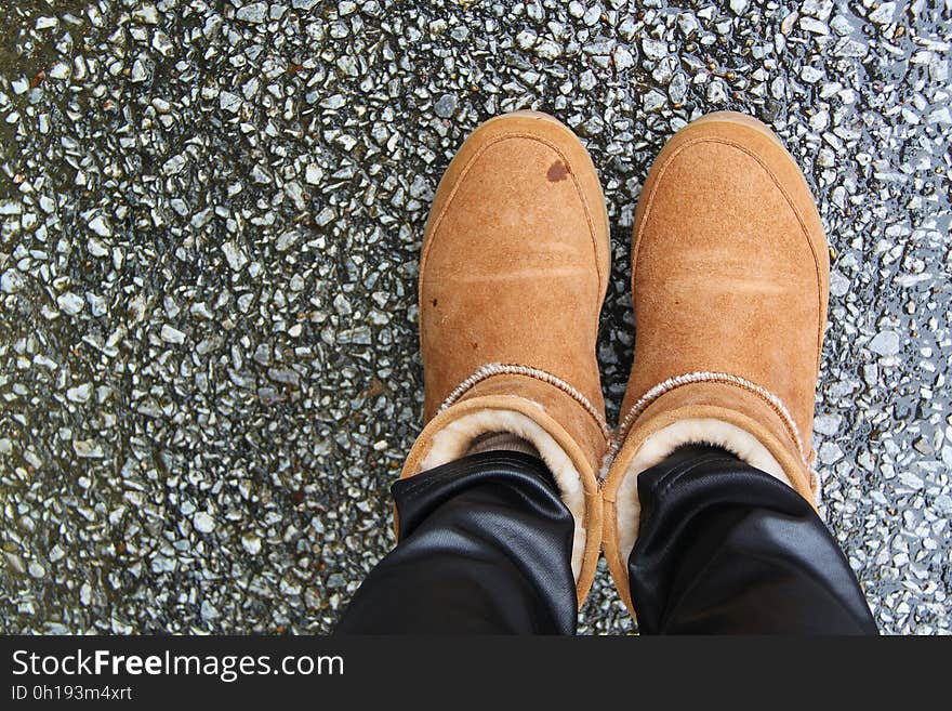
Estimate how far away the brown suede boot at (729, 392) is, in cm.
54.9
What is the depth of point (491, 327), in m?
0.557
